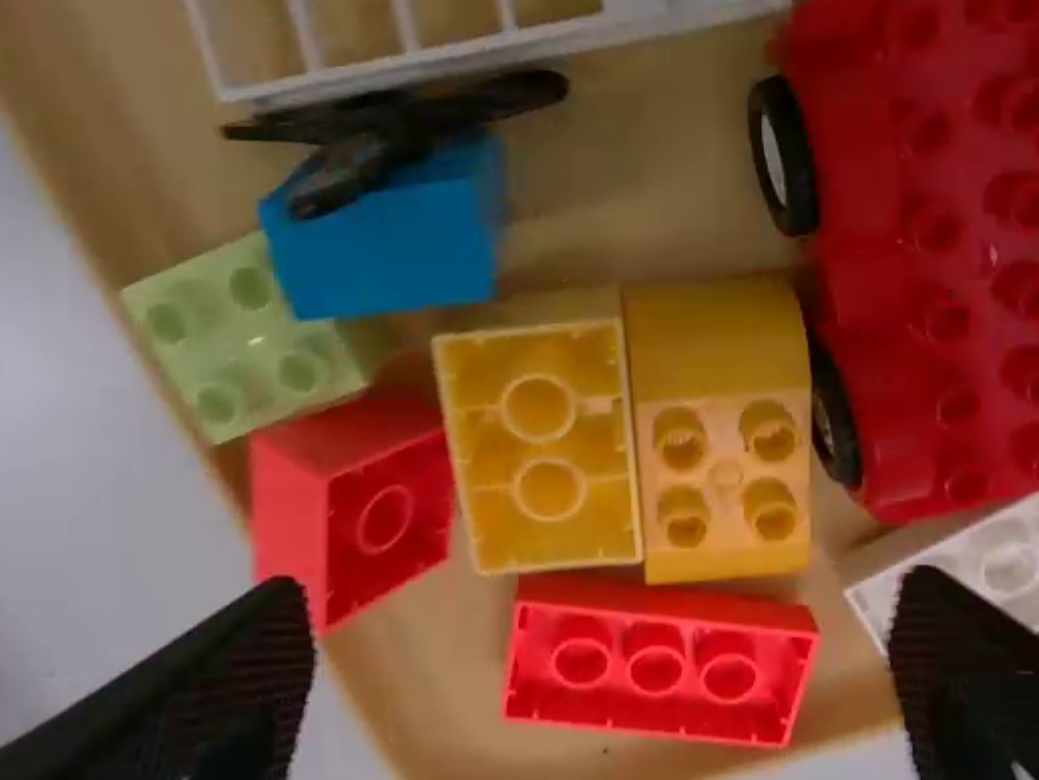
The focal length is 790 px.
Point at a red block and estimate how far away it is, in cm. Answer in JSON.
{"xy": [662, 666], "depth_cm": 17.2}
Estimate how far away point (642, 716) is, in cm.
17.3
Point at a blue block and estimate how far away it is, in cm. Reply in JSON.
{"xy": [386, 244], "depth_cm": 11.9}
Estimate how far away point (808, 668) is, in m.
0.168
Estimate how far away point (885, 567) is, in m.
0.161
